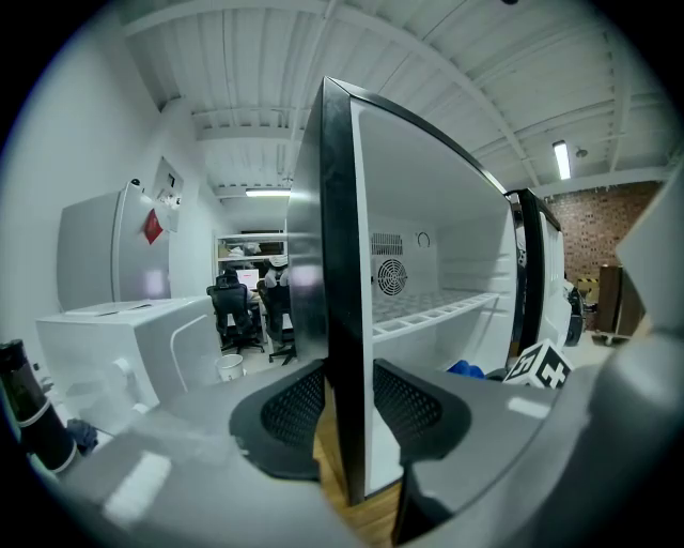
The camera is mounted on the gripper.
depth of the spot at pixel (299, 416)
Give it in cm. 7
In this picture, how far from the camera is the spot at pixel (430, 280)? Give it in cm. 41
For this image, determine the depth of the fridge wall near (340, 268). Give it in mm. 86
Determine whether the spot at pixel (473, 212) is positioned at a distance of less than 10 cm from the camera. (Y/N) N.
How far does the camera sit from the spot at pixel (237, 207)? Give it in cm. 307
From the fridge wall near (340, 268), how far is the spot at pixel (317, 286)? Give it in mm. 24
